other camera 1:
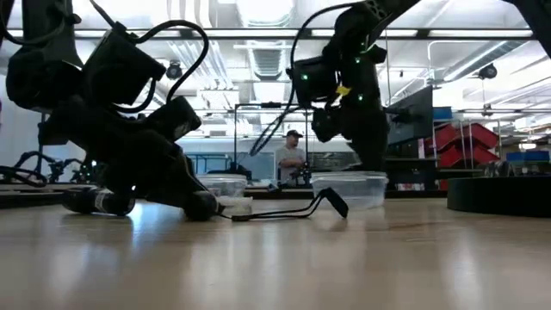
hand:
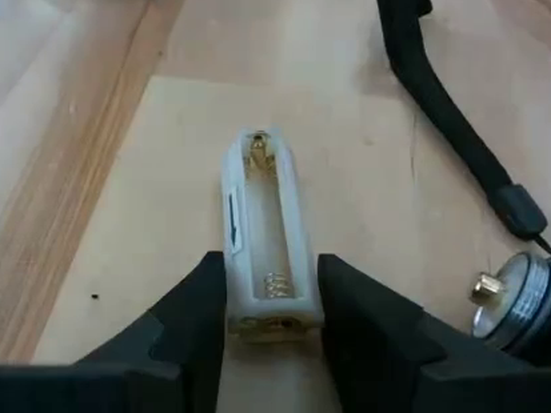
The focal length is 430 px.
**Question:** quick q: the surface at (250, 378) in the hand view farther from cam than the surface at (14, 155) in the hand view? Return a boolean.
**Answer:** false

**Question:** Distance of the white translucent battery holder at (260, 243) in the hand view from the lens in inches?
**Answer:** 4.2 inches

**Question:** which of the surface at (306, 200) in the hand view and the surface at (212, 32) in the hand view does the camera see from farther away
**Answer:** the surface at (212, 32) in the hand view

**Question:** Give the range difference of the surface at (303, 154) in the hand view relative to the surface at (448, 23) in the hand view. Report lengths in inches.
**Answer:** -2.1 inches

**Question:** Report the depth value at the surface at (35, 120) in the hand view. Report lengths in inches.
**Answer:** 5.3 inches

